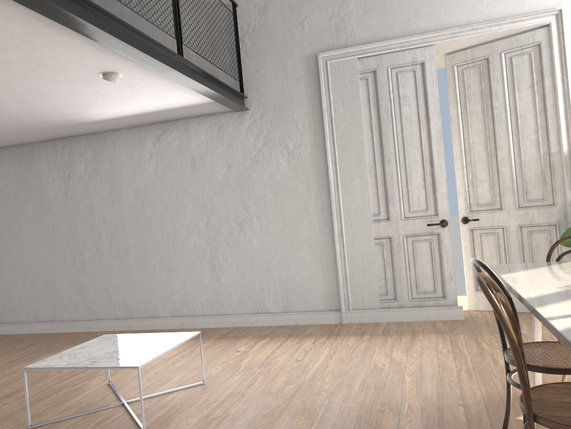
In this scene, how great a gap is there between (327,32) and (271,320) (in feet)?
10.6

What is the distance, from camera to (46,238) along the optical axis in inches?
252

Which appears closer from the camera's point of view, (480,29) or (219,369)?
(219,369)

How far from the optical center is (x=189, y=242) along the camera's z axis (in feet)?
19.2

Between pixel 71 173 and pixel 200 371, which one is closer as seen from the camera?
pixel 200 371

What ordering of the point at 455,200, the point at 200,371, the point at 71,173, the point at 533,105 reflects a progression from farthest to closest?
the point at 455,200
the point at 71,173
the point at 533,105
the point at 200,371

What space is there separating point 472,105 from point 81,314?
17.4 ft

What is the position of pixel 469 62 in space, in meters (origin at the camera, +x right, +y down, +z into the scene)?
(1.96, -1.66, 5.27)

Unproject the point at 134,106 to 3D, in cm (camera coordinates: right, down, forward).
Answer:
(-154, -114, 504)

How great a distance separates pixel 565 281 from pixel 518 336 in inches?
21.0

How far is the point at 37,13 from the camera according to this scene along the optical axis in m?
2.77

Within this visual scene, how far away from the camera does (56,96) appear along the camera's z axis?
174 inches

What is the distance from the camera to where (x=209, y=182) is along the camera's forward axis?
576 cm

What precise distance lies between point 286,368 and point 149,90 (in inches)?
107

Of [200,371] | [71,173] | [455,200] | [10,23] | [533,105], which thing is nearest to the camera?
[10,23]

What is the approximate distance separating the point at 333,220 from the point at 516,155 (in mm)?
1975

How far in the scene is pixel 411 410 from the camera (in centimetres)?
291

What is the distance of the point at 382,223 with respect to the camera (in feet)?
17.2

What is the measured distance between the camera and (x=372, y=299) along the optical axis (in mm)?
5288

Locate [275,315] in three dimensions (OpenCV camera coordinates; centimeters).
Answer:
(-11, 108, 555)

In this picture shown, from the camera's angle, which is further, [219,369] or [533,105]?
[533,105]

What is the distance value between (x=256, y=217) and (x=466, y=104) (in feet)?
8.51

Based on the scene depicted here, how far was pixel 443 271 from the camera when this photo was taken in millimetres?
5101
